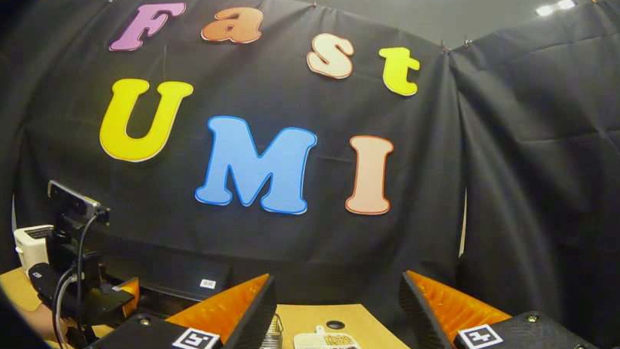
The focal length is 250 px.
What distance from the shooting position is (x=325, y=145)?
779 mm

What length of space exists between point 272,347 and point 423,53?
1.370 meters

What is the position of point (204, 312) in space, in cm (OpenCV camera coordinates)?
(-5.5, 7.8, 9.8)

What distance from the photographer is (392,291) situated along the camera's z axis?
2.470 feet

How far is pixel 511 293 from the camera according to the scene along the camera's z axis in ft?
1.694

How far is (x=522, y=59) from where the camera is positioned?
2.034 ft

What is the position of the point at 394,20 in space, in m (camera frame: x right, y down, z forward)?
(0.436, -0.956, 1.039)

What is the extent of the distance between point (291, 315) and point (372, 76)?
98.2 centimetres

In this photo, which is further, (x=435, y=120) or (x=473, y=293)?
(x=435, y=120)

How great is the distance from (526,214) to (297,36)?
1.105 metres

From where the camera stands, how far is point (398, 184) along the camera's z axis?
81.1 centimetres

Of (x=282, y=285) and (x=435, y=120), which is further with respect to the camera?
(x=435, y=120)

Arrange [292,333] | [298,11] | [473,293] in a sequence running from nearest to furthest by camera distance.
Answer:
[292,333]
[473,293]
[298,11]

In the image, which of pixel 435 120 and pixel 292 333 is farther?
pixel 435 120

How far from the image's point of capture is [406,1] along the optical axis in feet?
3.610

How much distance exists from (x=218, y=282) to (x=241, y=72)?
704 millimetres

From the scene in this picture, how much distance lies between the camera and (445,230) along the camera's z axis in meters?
0.782

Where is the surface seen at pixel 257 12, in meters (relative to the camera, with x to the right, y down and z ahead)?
(-0.236, -0.747, 0.793)

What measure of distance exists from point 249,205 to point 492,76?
1.102 m

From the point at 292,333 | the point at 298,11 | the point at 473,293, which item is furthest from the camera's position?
the point at 298,11

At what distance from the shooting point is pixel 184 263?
489 mm

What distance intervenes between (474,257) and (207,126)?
1.025m

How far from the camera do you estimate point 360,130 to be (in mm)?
815
